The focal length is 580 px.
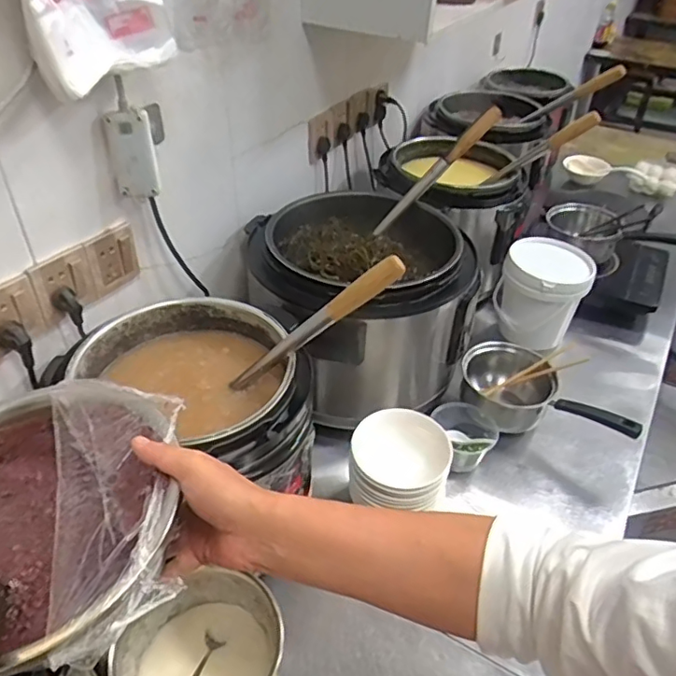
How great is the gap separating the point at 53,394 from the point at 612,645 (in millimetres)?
495

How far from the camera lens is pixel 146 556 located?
0.421 meters

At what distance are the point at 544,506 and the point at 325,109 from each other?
0.927m

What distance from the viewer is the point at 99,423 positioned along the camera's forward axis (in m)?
0.530

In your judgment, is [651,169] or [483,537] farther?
[651,169]

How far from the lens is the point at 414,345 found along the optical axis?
111.5cm

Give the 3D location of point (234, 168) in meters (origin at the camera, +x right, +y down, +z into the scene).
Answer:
(-0.190, -0.311, 1.065)

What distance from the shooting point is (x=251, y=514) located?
1.466ft

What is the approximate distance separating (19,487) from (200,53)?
0.677 meters

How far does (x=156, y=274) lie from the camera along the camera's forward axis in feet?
3.190

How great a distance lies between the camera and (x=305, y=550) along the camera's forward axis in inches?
17.46

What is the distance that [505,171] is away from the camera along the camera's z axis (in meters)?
1.352

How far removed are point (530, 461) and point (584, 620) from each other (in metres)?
0.726

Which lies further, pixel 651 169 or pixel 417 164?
pixel 651 169

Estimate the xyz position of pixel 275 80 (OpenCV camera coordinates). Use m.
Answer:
(-0.117, -0.483, 1.089)

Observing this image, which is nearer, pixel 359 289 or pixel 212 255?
pixel 359 289

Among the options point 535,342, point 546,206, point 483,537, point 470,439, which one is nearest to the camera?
point 483,537

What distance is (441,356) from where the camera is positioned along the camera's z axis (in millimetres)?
1131

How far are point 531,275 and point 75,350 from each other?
877mm

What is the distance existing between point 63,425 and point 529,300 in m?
0.989

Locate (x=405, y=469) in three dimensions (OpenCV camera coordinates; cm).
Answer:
(10.9, 21.1, 93.1)

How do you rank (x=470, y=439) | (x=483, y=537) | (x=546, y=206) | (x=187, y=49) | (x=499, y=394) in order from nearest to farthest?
(x=483, y=537), (x=187, y=49), (x=470, y=439), (x=499, y=394), (x=546, y=206)

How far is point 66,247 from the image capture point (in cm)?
79.0
